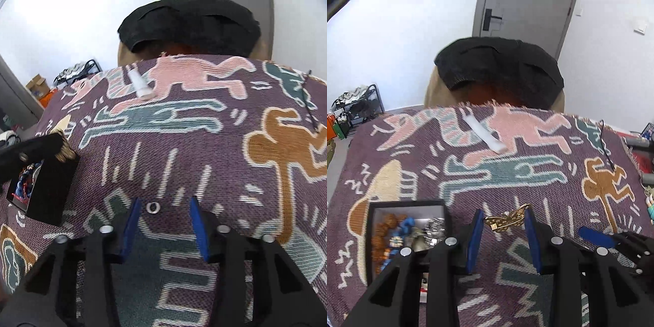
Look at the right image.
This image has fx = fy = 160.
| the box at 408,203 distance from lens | 0.157 m |
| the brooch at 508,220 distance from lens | 0.144 m |
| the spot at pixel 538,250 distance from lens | 0.070 m |
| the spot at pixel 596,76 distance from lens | 0.829 m |
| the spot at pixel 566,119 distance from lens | 0.364 m |
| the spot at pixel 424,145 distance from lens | 0.287 m |
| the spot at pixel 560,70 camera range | 1.263 m |
